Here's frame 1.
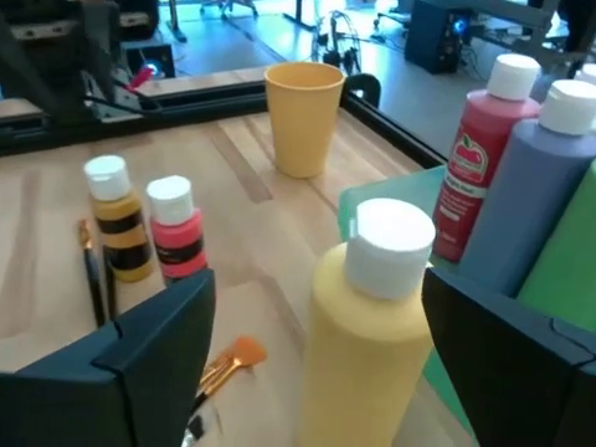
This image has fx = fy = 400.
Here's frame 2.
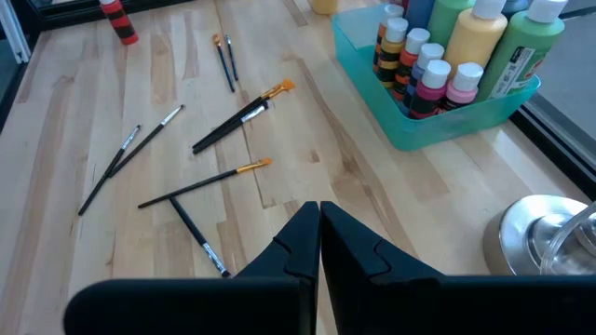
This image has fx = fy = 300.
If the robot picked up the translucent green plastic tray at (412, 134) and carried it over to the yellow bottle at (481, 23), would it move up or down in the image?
Up
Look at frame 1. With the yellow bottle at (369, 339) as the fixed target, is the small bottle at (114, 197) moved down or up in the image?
Down
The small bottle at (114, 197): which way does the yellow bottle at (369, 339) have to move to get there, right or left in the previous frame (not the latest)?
Left
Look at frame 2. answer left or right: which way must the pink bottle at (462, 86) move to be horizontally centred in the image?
Left
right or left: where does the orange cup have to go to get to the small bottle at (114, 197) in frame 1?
Left
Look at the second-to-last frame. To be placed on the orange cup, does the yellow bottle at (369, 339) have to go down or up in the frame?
Up
